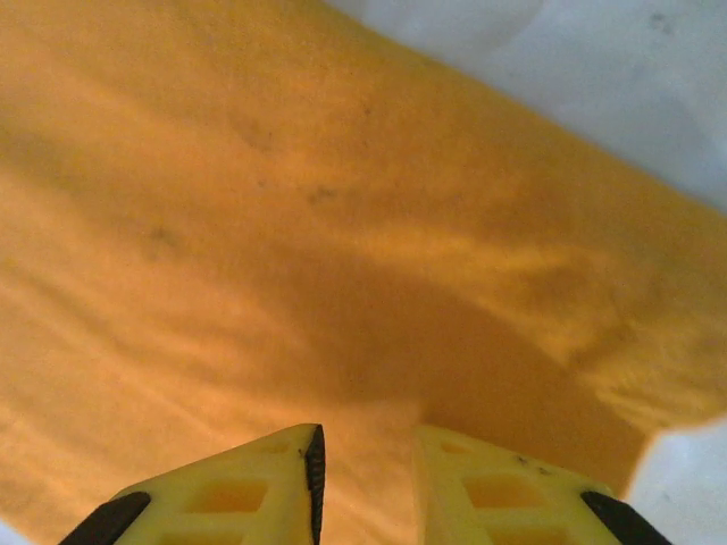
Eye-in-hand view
<question>How far does the camera sit from the spot at (x=60, y=196) (centimetres)? No need to be exact.</question>
<answer>12cm.</answer>
<question>As seen in the photo, which lies farther from the camera: the spot at (x=487, y=49) or the spot at (x=142, y=404)?</question>
<answer>The spot at (x=142, y=404).</answer>
<question>Pick the nearer of the spot at (x=209, y=318) and the spot at (x=517, y=336).</question>
<answer>The spot at (x=517, y=336).</answer>
<question>What's the camera depth reading for the spot at (x=212, y=462) (centimetres)? No need to be exact.</question>
<answer>7cm.</answer>
<question>So how far is the spot at (x=212, y=462) from the spot at (x=487, y=49) (centimetres)? No need to be exact.</question>
<answer>9cm.</answer>
<question>What's the camera's distance to the spot at (x=582, y=21) (centimetres)? No need to be exact.</question>
<answer>8cm.</answer>
